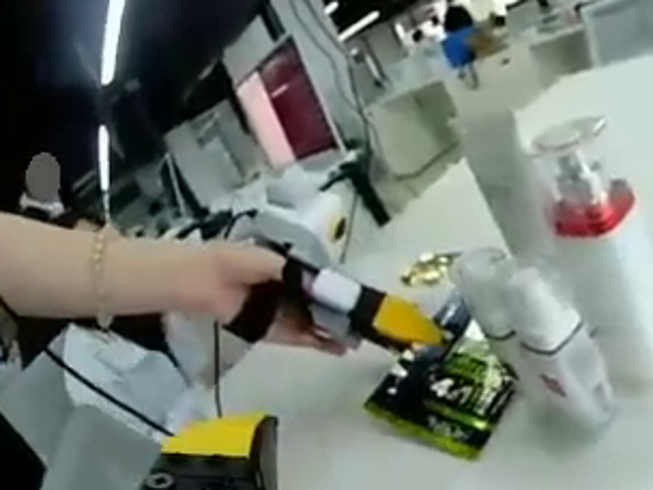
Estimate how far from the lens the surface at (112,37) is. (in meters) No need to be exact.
Roughly 3.30m from the viewpoint.

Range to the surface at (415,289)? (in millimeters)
517mm from the camera.

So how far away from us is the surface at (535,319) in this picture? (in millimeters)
Maybe 196mm.

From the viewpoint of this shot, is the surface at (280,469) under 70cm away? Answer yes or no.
yes

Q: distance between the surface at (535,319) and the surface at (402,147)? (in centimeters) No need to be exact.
Approximately 377cm.

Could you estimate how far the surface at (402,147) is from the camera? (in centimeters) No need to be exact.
About 382cm from the camera.

